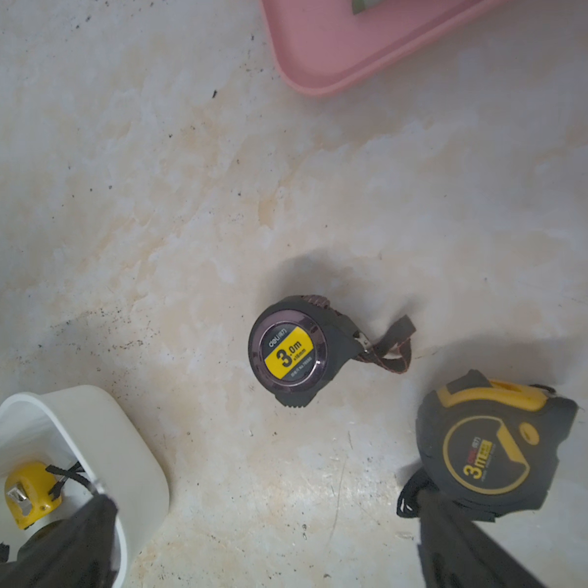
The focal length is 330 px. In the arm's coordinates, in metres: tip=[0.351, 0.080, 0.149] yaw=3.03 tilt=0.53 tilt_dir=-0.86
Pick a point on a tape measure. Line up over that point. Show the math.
Tape measure: pixel (493, 427)
Where the gripper would land: (353, 372)
Offset right in the image ≈ 0.073 m
Offset up in the image ≈ -0.009 m
Image right, in the arm's axes = (cos(yaw), sin(yaw)) = (cos(3.03), sin(3.03)) = (-0.994, 0.111)
Image up, in the arm's axes = (-sin(yaw), cos(yaw)) = (-0.111, -0.994)
Move = offset right × image right + offset up × image up = 0.073 × (-0.994, 0.111) + (-0.009) × (-0.111, -0.994) = (-0.072, 0.017) m
Target = tip + move = (0.351, 0.080) + (-0.072, 0.017) = (0.279, 0.097) m
Length of the move = √((-0.072)² + 0.017²) = 0.074 m
Lined up before moving (within 0.02 m)? 0.074 ≥ 0.02, so no
